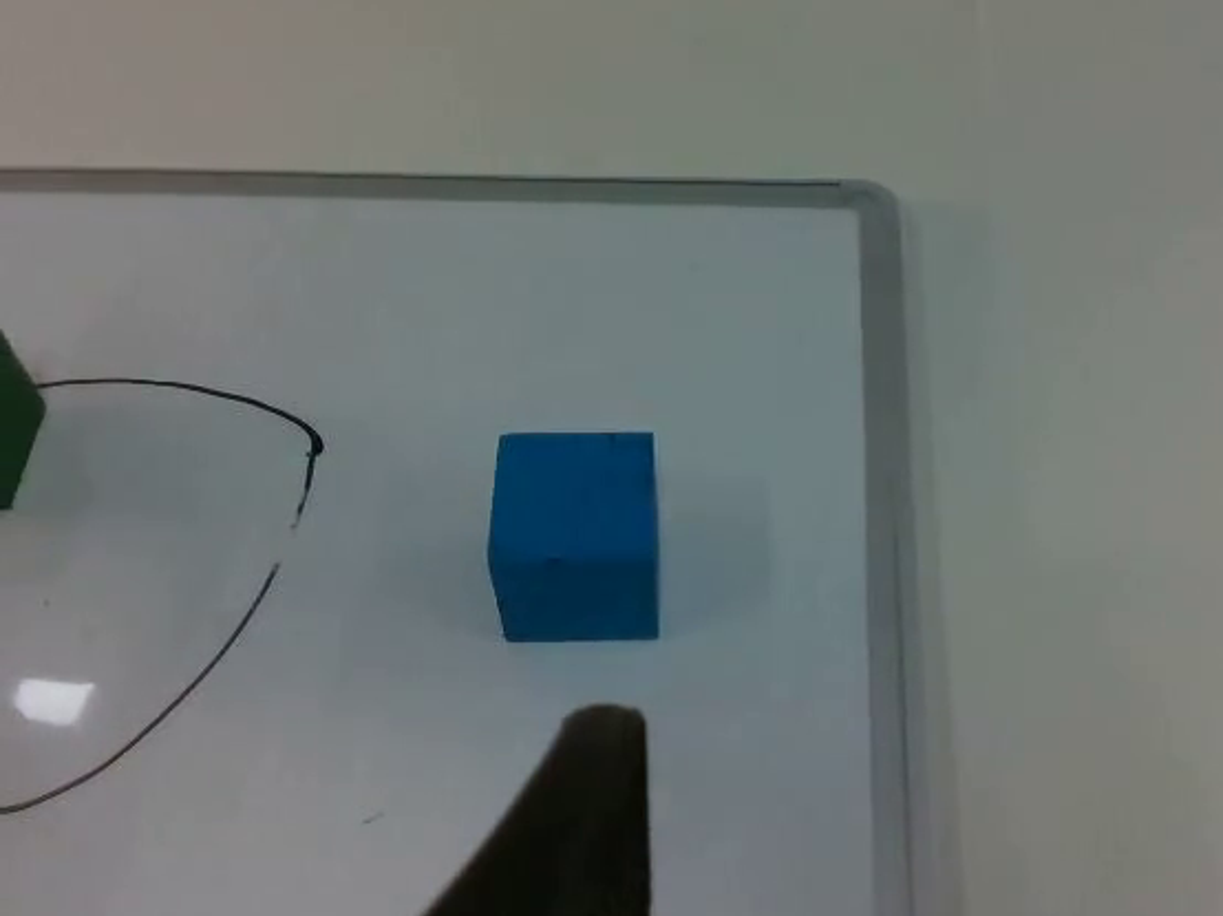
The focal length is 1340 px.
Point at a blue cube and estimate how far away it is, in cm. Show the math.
Location: (570, 552)
Opposite edges: (570, 432), (574, 637)
Apparent size = √((574 - 570)² + (637 - 432)²) = 205 px
Real size ≈ 6.5 cm
Distance = focal length × real size / apparent size = 1340 × 6.5 / 205 = 42.5 cm
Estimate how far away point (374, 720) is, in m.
0.419
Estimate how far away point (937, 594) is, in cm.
43.8
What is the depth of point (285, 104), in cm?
62.1
